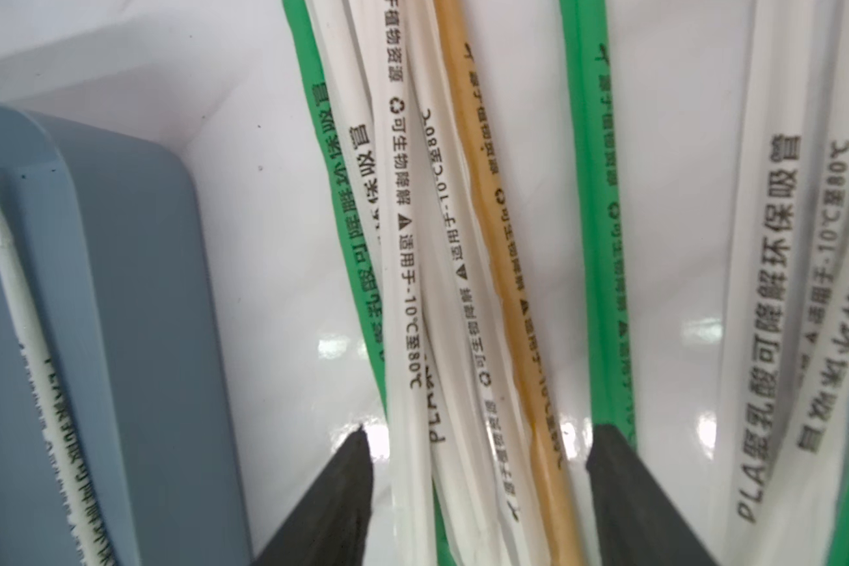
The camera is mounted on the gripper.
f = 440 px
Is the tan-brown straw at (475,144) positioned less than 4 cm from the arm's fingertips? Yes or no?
No
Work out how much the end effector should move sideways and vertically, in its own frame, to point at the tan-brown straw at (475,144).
Left 0.2 cm, up 5.2 cm
